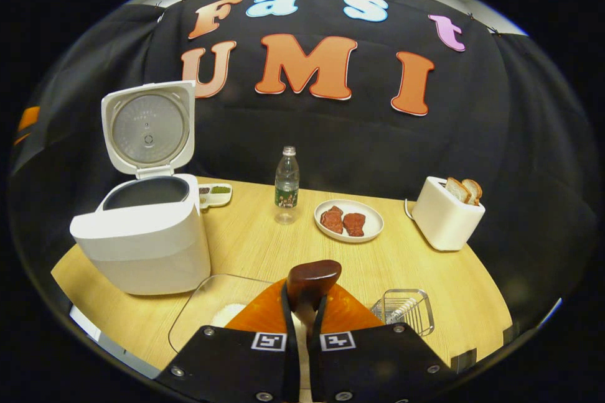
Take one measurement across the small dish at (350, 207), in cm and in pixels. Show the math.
True size ≈ 20.6 cm
Opposite edges: (314, 212), (382, 229)
Size in pixels = √((382 − 314)² + (229 − 212)²) = 70 px
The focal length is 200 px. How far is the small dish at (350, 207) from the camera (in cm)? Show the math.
Distance from the camera = focal length × true size ÷ size in pixels = 200 × 20.6 ÷ 70 = 58.9 cm
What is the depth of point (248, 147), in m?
0.776
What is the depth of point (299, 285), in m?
0.089
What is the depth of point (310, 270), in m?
0.093
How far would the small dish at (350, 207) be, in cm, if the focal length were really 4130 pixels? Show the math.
Distance from the camera = focal length × true size ÷ size in pixels = 4130 × 20.6 ÷ 70 = 1215.4 cm
